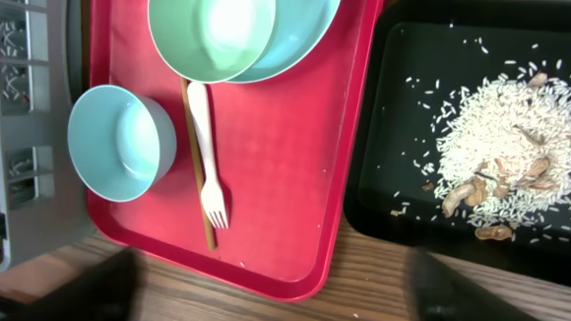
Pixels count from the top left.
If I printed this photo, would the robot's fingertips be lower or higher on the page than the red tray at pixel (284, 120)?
lower
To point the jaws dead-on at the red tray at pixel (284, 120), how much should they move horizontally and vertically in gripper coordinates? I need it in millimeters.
right: 9 mm / down: 37 mm
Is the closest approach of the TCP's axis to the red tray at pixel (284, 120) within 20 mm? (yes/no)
no
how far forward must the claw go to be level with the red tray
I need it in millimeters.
218 mm
